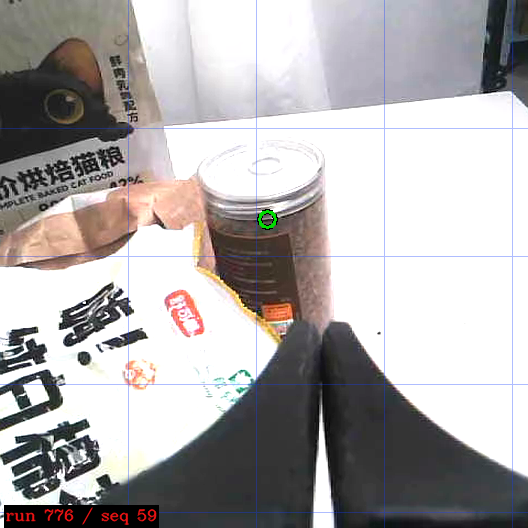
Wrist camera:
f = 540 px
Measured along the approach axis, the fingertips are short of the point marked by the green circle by 0.157 metres.
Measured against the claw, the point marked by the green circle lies left.
